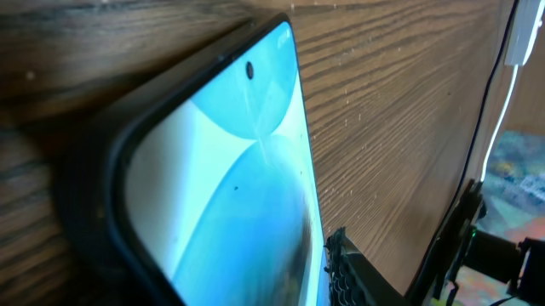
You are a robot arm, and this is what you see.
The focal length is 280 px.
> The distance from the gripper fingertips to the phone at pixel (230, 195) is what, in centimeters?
The gap is 3.5 centimeters.
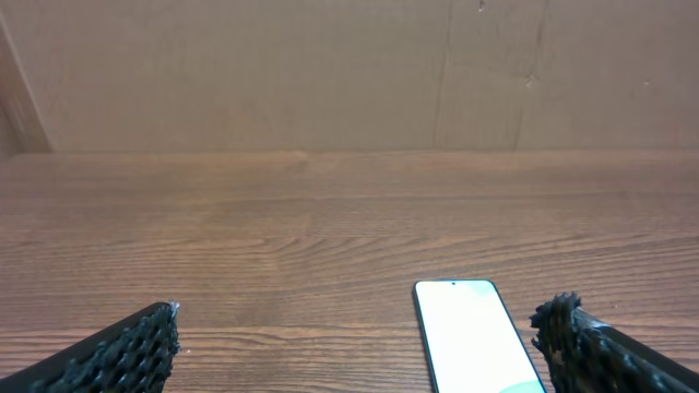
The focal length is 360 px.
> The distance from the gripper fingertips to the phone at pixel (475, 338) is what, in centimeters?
The gap is 22.0 centimeters.
